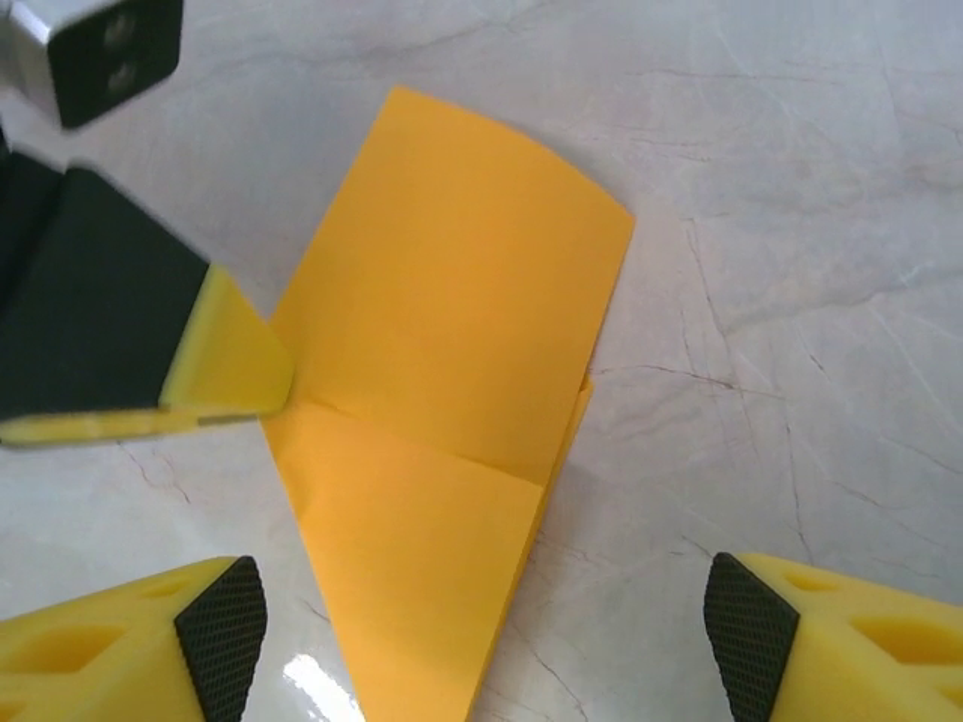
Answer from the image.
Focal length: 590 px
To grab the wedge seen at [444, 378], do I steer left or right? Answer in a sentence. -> For alignment with the wedge seen at [444, 378], the direction of travel is left.
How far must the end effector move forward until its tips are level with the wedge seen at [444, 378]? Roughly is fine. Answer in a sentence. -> Ignoring sideways offset, the wedge seen at [444, 378] is ahead of the fingertips along the gripper's axis by 8 cm.
